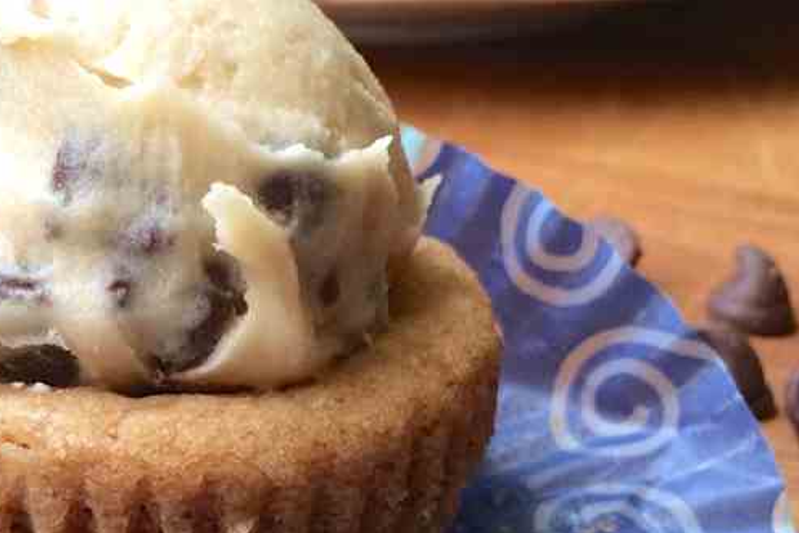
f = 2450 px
Could you work out the distance between the spot at (292, 29) and the scoop of cookie dough at (123, 177) in cm? Answer: 2.1
Please report the distance between the lens and the chocolate chip at (208, 314). Report lengths in cm. Answer: 21.0
how far away is the scoop of cookie dough from the camera in this shot
Report lengths in cm. Answer: 20.8
Check: the baked cupcake at (136, 330) nearer than 10 cm to camera? Answer: no
Quick one: the scattered chocolate chip on table at (741, 367) or the cookie cup at (155, 496), which is farther out from the camera? Answer: scattered chocolate chip on table
Farther one, the spot at (529, 137) or the spot at (176, 219)? Answer: spot at (529, 137)
Depth reading at the spot at (218, 266) in cm? Answer: 21.0
Depth reading at the spot at (292, 29) in cm? Answer: 21.5
